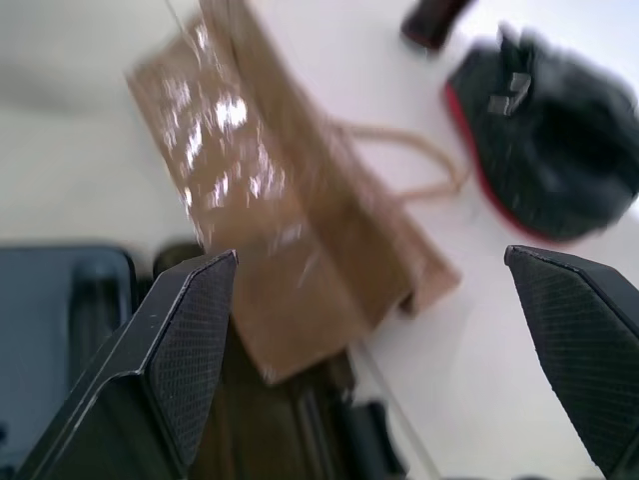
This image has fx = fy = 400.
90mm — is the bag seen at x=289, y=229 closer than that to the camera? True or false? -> false
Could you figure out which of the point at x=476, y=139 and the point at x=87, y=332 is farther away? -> The point at x=476, y=139, by depth.
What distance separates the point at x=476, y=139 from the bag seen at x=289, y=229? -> Just about 197mm.
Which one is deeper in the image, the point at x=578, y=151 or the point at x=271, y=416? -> I think the point at x=578, y=151.
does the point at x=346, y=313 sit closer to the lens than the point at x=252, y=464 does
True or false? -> false
